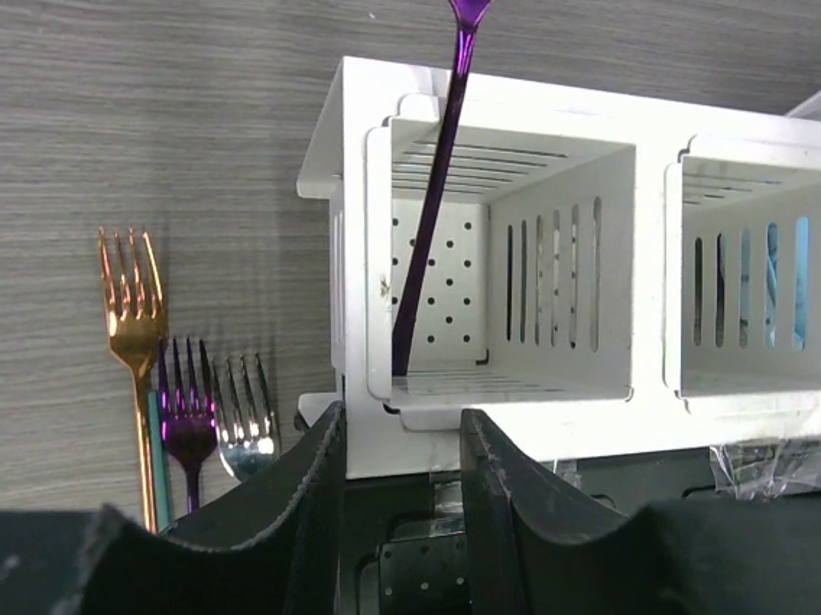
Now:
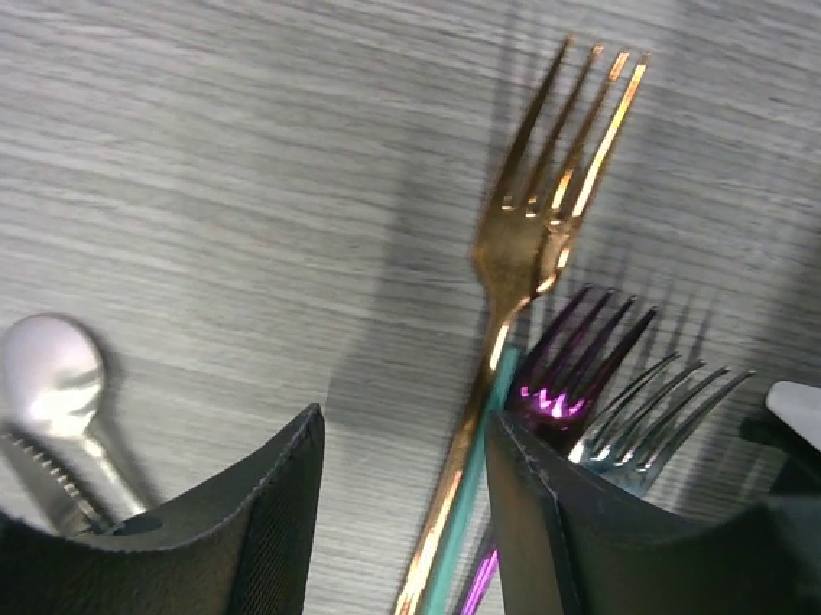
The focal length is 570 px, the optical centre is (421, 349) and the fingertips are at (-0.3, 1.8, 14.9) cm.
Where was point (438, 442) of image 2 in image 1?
[132, 468]
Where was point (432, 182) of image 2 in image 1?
[71, 315]
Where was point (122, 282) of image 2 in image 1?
out of view
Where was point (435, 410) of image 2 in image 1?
[123, 447]
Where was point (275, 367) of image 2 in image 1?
[3, 455]
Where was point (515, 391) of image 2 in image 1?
[164, 419]
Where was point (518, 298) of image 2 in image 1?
[144, 364]
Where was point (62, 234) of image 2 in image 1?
out of view
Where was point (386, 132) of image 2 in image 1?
[35, 296]
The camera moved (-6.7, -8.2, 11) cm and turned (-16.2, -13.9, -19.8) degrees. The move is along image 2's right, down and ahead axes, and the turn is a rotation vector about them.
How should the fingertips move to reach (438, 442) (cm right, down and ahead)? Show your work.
In image 1: (132, 468)
Lens distortion: small
With the camera's turn undone = (132, 468) rotated by (16.2, 13.9, 19.8) degrees = (293, 231)
Parallax in y = 231 - 442 = -211 px
Pixels from centre = 231 - 349 = -118 px
Depth = (focal length * move down - pixels from centre * move ahead) / parallax = (570 * (-8.2) - (-118) * 11) / (-211) = (-4674 - (-1298)) / (-211) = -3376 / (-211) = 16.0 cm
Right of the camera = (x - centre x) * depth / focal length = (438 - 421) * 16.0 / 570 = 0.5 cm
Down from the camera = (y - centre y) * depth / focal length = (442 - 349) * 16.0 / 570 = 2.6 cm
Offset = (right, down, depth) - fingertips = (0.5, 2.6, 16.0) - (-0.3, 1.8, 14.9) = (0.8, 0.8, 1.1) cm
Between the fingers? maybe
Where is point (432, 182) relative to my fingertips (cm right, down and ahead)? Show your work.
In image 1: (71, 315)
Lens distortion: small
With the camera's turn undone = (71, 315) rotated by (16.2, 13.9, 19.8) degrees = (275, 67)
Parallax in x = 275 - 432 = -157 px
Pixels from centre = 275 - 421 = -146 px
Depth = (focal length * move right - pixels from centre * move ahead) / parallax = (570 * (-6.7) - (-146) * 11) / (-157) = (-3819 - (-1606)) / (-157) = -2213 / (-157) = 14.1 cm
Right of the camera = (x - centre x) * depth / focal length = (432 - 421) * 14.1 / 570 = 0.3 cm
Down from the camera = (y - centre y) * depth / focal length = (182 - 349) * 14.1 / 570 = -4.1 cm
Offset = (right, down, depth) - fingertips = (0.3, -4.1, 14.1) - (-0.3, 1.8, 14.9) = (0.6, -5.9, -0.8) cm
Between the fingers? no
